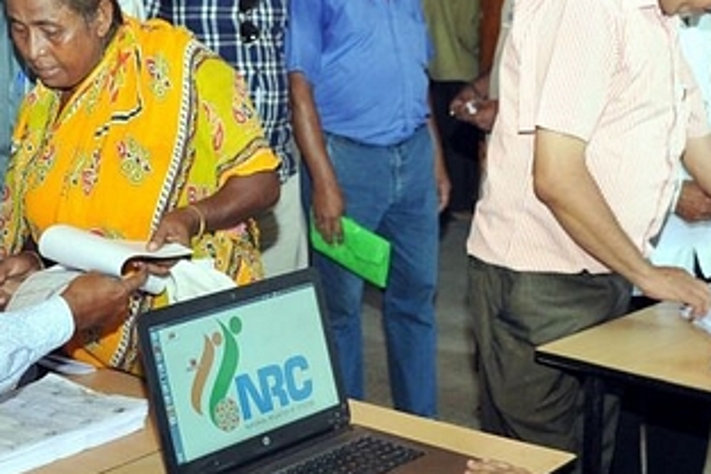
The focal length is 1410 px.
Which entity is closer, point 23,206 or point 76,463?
point 76,463

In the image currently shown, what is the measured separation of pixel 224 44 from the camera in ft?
13.3

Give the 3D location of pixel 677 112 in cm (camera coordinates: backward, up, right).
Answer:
(-288, 25, 65)

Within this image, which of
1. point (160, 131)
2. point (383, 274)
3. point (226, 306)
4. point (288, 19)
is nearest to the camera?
point (226, 306)

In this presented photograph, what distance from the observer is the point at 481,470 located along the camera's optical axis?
2.07 metres

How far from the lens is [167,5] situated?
401cm

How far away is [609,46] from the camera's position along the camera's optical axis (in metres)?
2.68

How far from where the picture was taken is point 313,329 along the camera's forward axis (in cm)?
220

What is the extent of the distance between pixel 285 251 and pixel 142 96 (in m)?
2.00

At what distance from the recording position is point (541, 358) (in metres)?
2.83

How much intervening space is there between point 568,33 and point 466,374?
8.56 ft

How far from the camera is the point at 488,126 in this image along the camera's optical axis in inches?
172

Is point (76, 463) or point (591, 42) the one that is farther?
point (591, 42)

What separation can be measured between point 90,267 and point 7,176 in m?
0.61

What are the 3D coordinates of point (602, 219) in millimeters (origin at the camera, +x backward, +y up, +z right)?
(-2697, 32, 467)

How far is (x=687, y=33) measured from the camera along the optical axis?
4074mm

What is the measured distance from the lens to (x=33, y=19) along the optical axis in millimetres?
2397

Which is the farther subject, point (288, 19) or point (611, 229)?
point (288, 19)

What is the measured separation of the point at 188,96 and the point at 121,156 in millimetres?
160

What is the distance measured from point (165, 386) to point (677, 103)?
137 cm

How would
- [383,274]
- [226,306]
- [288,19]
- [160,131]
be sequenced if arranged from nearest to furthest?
[226,306] < [160,131] < [383,274] < [288,19]

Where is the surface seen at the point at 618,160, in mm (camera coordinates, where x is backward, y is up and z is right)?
(-2801, 149, 515)

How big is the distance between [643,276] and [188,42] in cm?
100
